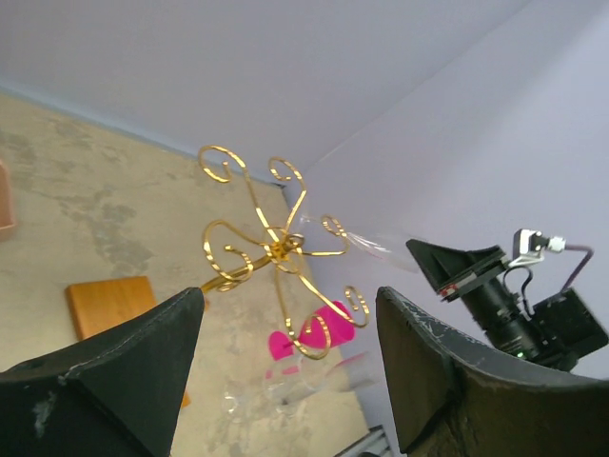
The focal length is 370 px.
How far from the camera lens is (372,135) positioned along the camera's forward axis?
3.416ft

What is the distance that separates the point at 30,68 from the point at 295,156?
632 millimetres

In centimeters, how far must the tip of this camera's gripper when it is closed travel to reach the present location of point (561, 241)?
45.4

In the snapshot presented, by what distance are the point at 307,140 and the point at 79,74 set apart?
0.557 meters

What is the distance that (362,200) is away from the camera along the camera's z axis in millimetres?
1034

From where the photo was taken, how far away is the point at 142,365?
9.1 centimetres

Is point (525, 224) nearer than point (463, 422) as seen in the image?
No

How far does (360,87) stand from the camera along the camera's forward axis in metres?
0.909

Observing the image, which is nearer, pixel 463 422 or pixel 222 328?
pixel 463 422

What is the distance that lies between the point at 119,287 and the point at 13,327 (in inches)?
5.31

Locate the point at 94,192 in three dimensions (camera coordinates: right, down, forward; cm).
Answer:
(-36.6, -6.6, 62.6)

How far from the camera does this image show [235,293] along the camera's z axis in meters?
0.768

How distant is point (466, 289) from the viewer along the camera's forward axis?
0.469 m

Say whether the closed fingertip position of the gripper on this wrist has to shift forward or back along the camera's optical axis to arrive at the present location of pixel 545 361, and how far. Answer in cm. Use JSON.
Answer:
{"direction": "forward", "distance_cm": 28.8}

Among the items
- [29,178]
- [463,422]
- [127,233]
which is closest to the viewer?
[463,422]

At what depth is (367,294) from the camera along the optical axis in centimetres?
97.8

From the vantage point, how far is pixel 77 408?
2.54 inches

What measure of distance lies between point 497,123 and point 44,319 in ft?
3.105

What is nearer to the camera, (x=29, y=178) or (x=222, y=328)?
(x=29, y=178)

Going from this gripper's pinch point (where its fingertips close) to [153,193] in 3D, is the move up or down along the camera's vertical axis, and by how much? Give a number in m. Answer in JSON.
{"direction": "up", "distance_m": 0.100}

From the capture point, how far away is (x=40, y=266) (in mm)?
501

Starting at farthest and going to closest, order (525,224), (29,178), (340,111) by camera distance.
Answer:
(340,111) > (525,224) > (29,178)

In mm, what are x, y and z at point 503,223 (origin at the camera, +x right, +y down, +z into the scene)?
(439, -19, 829)

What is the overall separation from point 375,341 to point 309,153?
55.4 cm

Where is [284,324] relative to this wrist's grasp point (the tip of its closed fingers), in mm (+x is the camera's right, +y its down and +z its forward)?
(-47, 185, 692)

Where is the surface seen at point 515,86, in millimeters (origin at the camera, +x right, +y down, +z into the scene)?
(475, -335, 844)

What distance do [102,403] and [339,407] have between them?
33.67 inches
